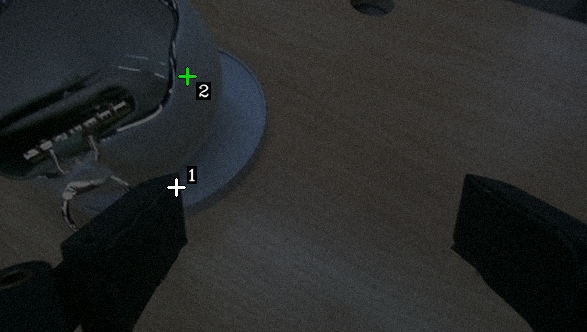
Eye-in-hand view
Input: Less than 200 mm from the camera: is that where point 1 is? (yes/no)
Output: Yes
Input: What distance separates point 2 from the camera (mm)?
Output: 143
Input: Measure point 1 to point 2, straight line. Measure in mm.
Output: 77
